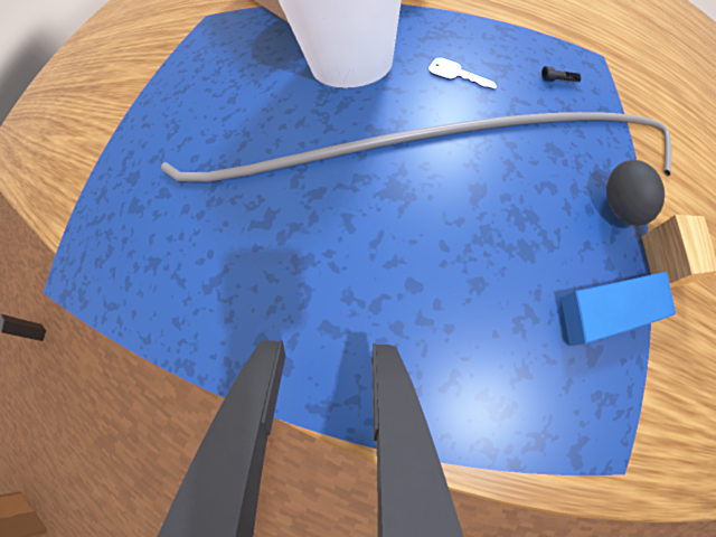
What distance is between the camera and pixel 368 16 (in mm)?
141

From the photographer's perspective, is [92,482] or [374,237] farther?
[92,482]

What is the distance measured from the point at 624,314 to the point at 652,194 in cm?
6.9

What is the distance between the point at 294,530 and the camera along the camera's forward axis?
691 millimetres

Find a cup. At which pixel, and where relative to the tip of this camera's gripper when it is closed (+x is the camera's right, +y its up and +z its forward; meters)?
(345, 38), offset (0.004, 0.164, 0.040)

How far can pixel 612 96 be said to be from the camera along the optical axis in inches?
7.25

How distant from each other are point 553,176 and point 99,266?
0.314 meters

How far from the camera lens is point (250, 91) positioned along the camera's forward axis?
0.211 m

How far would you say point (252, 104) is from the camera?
0.206m

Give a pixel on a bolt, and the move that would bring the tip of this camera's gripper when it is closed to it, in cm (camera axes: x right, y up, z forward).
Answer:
[558, 75], offset (16.6, 17.8, 6.8)

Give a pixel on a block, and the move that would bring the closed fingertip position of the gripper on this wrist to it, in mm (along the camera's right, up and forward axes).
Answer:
[616,308], offset (142, 10, 10)

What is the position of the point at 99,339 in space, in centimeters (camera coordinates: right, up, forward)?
(-97.6, -26.8, 91.6)

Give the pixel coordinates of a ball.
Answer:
[636, 192]

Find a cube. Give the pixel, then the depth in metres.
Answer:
[680, 250], 0.114 metres

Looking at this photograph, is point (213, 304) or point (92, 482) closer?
point (213, 304)

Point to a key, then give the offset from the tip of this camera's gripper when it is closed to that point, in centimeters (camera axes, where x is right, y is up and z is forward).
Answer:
(454, 72), offset (8.1, 17.1, 8.0)

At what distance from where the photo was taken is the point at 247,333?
15.7 cm

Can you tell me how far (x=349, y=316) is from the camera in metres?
0.155

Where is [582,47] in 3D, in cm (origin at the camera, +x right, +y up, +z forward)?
(21.7, 21.4, 20.5)

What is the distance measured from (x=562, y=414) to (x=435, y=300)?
3.60 inches

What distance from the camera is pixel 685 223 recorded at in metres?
0.114

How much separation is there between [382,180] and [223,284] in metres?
0.106
